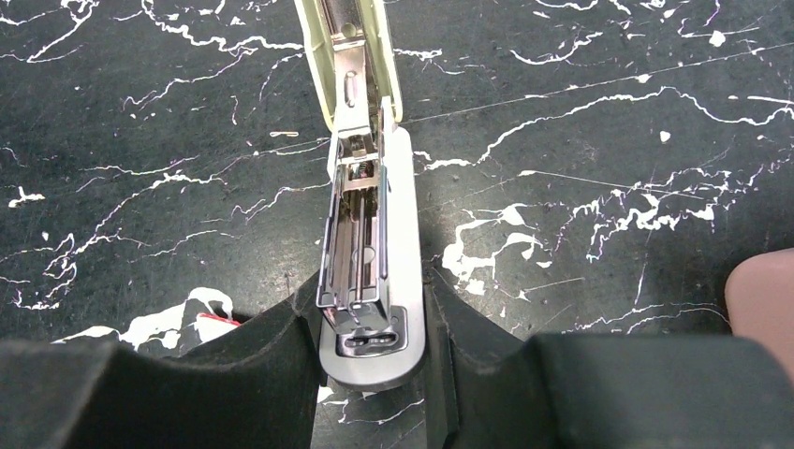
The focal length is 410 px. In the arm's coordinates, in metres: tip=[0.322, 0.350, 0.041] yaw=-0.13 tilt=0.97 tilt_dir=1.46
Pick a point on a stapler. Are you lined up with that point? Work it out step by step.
Stapler: pixel (372, 327)
Spot straight below the gripper: (376, 276)
Offset right in the picture ≈ 0.003 m
Offset up in the picture ≈ -0.013 m
Picture right, in the arm's axes = (cos(yaw), sin(yaw)) = (cos(-0.13), sin(-0.13)) = (0.992, -0.130)
Picture up, in the arm's axes = (-sin(yaw), cos(yaw)) = (0.130, 0.992)
Move = offset right × picture right + offset up × picture up = 0.003 × (0.992, -0.130) + (-0.013) × (0.130, 0.992) = (0.001, -0.013) m
Target = tip + move = (0.322, 0.350) + (0.001, -0.013) = (0.323, 0.337) m
Distance to move = √(0.001² + (-0.013)²) = 0.013 m
Lined up (within 0.02 m)? 0.013 < 0.02, so yes
